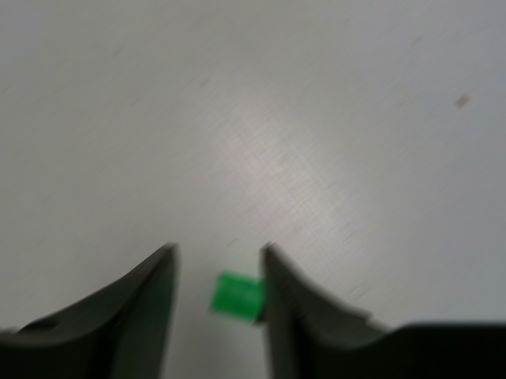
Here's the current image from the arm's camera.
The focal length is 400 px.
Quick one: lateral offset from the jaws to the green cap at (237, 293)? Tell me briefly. From here, 0.7 cm right.
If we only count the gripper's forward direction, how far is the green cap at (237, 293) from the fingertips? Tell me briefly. Roughly 4.1 cm ahead of the tips.
